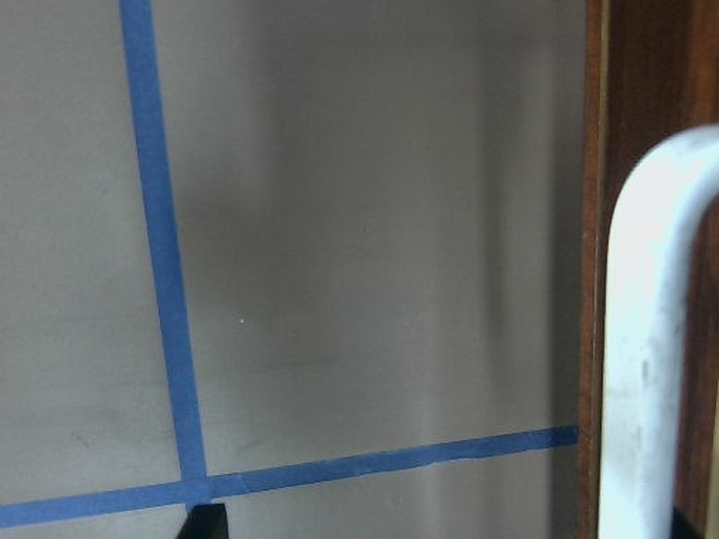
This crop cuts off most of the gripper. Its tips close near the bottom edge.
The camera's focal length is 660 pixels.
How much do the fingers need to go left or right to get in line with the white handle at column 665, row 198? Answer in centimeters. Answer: With respect to the gripper tips, the lateral displacement of the white handle at column 665, row 198 is 4.5 centimeters to the right.
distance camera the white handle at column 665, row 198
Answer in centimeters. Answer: Judging by eye, the white handle at column 665, row 198 is 12.8 centimeters from the camera.
